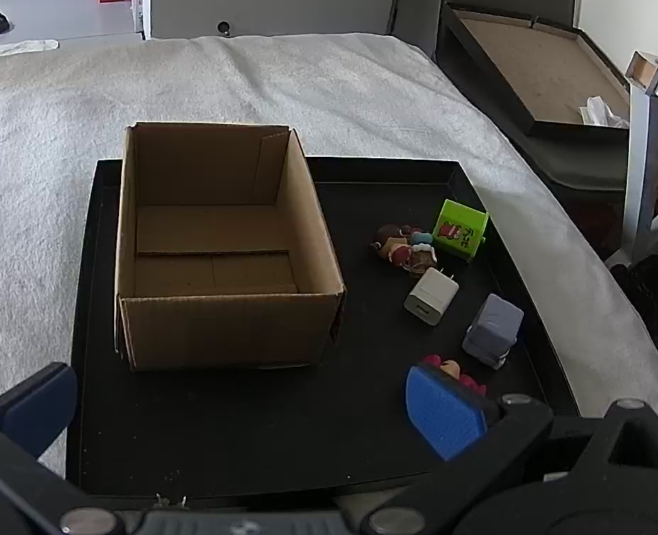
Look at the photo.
### camera to the spot at pixel (338,120) distance pls
25.4 inches from the camera.

### Which one is closer to the lens, the spot at pixel (237,167) or the spot at pixel (76,0), in this image?
the spot at pixel (237,167)

### So how far away from us is the spot at pixel (365,123) in this picture?
Roughly 25.7 inches.

### What's the camera depth reading for the spot at pixel (434,506)?
Maybe 2.6 inches.

